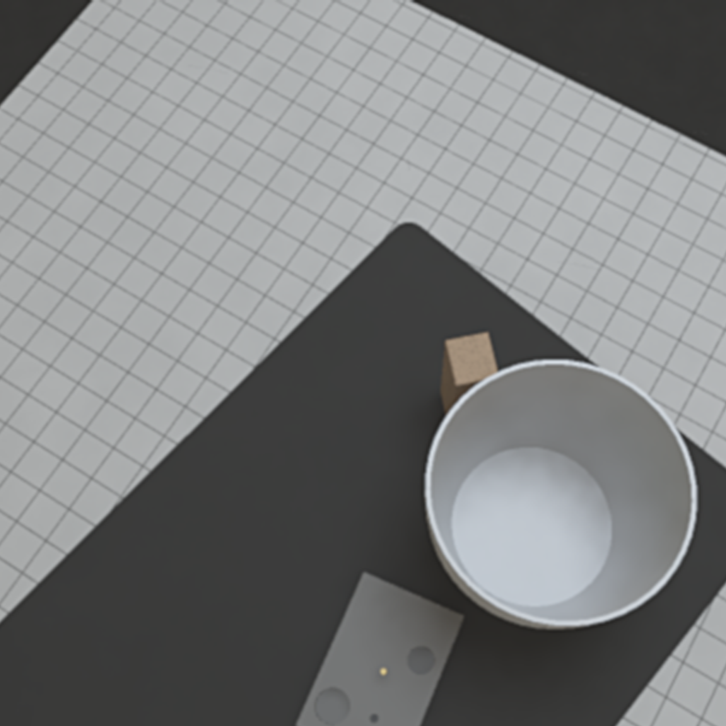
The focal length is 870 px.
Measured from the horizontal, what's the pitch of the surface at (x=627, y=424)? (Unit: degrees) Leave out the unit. 86
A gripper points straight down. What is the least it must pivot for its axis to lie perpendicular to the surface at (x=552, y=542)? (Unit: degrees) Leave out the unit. 0
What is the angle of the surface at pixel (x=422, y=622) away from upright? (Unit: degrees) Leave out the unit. 90
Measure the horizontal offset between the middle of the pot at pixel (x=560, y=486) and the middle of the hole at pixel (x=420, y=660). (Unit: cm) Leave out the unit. 13.4
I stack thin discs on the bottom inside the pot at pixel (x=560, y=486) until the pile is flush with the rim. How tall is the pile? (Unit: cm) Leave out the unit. 13.9
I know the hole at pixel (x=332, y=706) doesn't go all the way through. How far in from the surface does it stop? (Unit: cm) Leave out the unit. 0.6
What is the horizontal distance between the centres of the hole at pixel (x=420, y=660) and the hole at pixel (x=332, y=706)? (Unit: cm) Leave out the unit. 7.1
